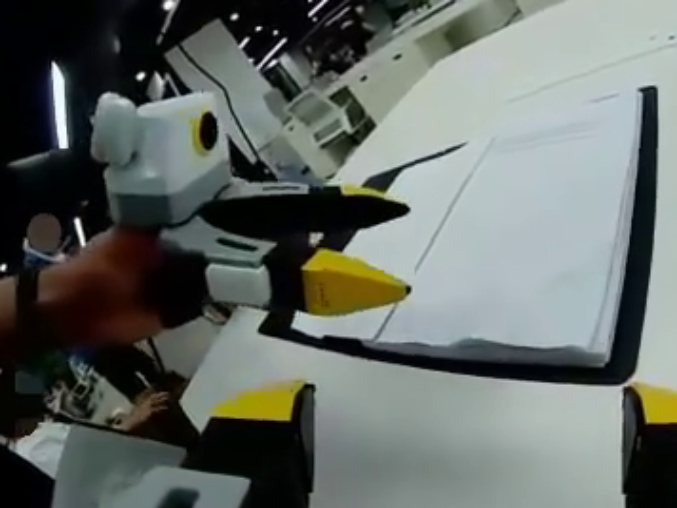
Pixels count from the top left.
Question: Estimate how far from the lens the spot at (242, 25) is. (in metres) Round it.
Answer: 5.0

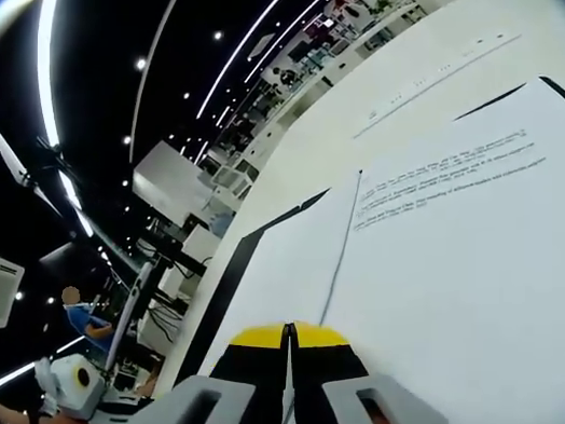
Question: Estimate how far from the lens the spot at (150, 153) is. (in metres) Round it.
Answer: 4.2

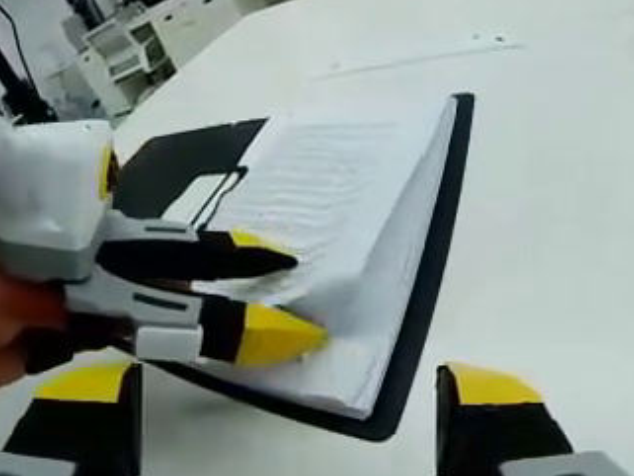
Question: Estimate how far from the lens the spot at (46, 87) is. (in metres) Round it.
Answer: 3.3

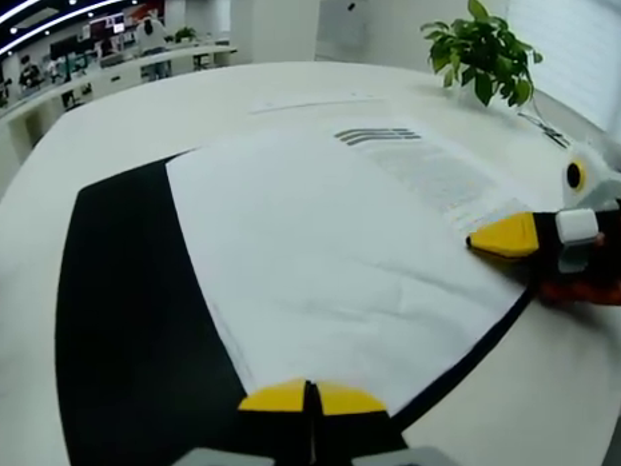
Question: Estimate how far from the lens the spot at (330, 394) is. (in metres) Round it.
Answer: 0.1

